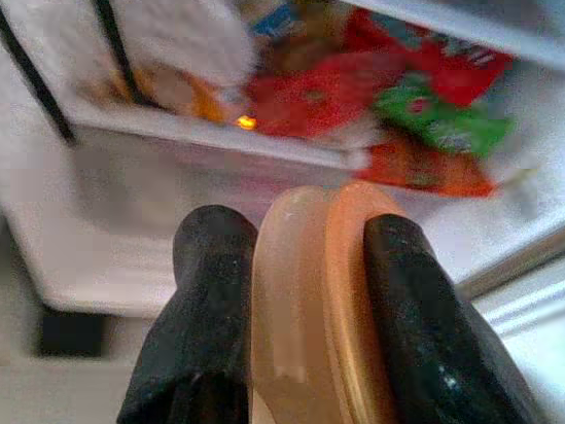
- Less than 3 centimetres from the camera: is that where the surface at [423, 263] is? Yes or no?
- no
- What's the distance from my viewpoint to the surface at [401, 77]? A rough figure will do.
- From where the picture was taken, the surface at [401, 77] is about 46 centimetres away.
- How far is the surface at [431, 317] from me, looking through this camera? A rough figure will do.
- In this image, the depth of the surface at [431, 317] is roughly 6 centimetres.
- What is the distance between the camera and the surface at [531, 282]? A rough figure will do.
- The surface at [531, 282] sits 48 centimetres from the camera.
- What is the distance between the camera and the surface at [193, 231]? A rough figure will do.
- Looking through the camera, the surface at [193, 231] is about 9 centimetres away.
- What distance is there between the surface at [531, 282] and the surface at [401, 77]? A rough figure will do.
- Measured in 3D, the distance from the surface at [531, 282] to the surface at [401, 77] is 28 centimetres.
